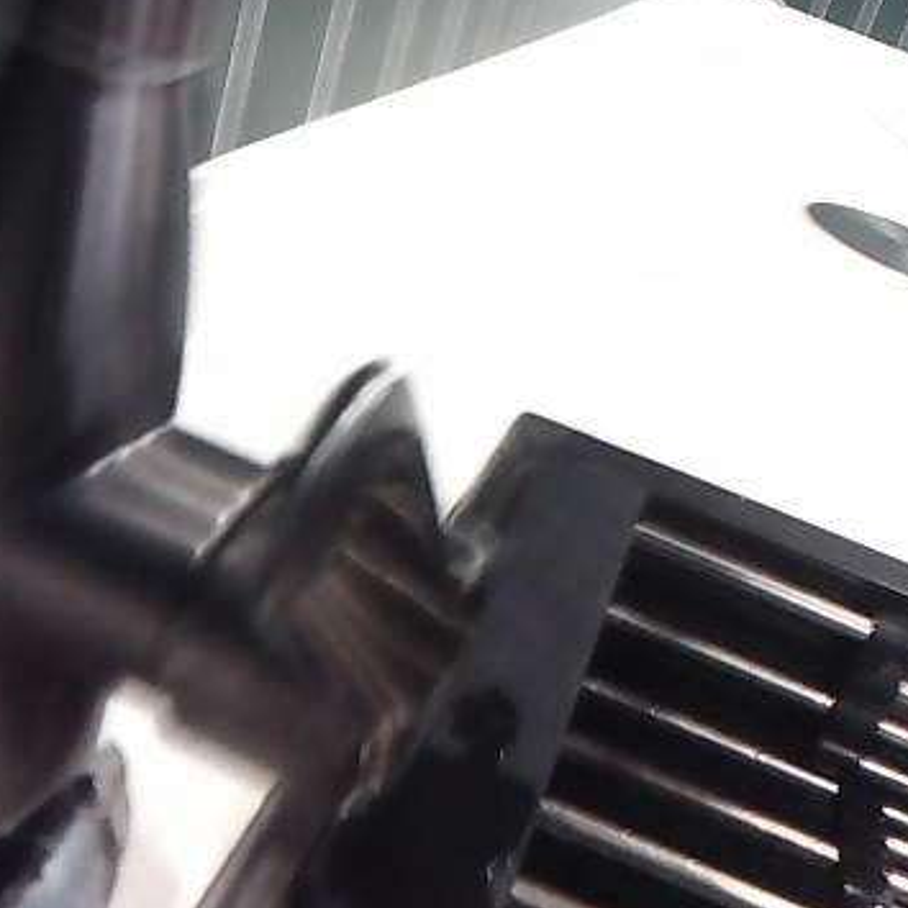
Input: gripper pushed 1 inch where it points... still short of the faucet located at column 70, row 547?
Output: yes
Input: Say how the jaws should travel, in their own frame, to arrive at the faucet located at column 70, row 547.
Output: left: 2.6 inches, then down: 0.8 inches, then forward: 2.4 inches
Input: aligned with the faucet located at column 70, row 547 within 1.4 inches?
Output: no
